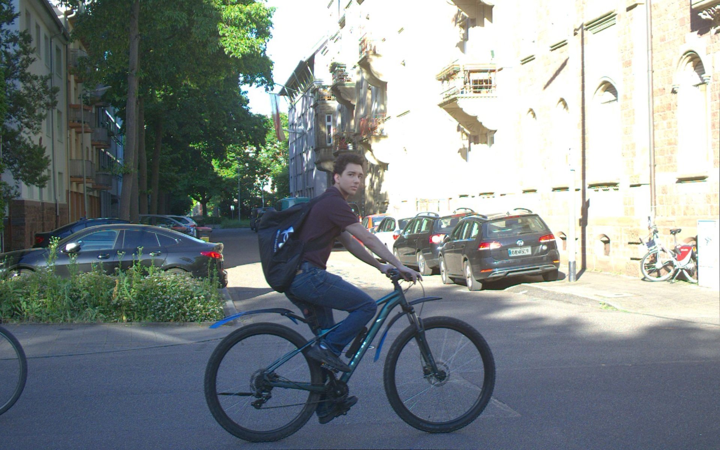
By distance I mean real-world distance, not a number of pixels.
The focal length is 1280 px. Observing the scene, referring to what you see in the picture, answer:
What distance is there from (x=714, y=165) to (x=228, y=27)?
1921 centimetres

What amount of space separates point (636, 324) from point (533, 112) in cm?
1866

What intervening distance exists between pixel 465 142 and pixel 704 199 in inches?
821

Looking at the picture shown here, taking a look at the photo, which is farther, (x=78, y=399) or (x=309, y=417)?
(x=78, y=399)

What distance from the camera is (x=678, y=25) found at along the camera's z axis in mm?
23724

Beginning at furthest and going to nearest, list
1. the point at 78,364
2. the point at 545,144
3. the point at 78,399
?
1. the point at 545,144
2. the point at 78,364
3. the point at 78,399

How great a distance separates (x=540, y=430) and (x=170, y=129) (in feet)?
215

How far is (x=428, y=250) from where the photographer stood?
3104 centimetres

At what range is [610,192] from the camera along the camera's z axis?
2735 cm

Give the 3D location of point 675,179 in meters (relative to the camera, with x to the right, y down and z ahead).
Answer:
(5.97, -0.77, 24.13)

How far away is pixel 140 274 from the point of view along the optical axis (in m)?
19.2

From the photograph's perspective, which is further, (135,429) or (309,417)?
(135,429)

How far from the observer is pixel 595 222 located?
2804 centimetres

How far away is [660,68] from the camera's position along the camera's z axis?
2450cm

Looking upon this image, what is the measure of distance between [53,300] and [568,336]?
25.3 ft

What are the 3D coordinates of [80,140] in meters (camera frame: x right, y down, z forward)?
(-13.56, -3.91, 62.81)

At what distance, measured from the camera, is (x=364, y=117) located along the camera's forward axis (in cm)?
6958

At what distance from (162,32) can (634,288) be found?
27.3 metres

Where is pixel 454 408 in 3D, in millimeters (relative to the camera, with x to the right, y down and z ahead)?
(615, 1187, 8177)

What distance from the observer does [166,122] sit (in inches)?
2878

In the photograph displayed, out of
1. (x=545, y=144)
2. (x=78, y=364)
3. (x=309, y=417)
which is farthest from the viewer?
(x=545, y=144)

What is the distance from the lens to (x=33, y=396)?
10.2 metres
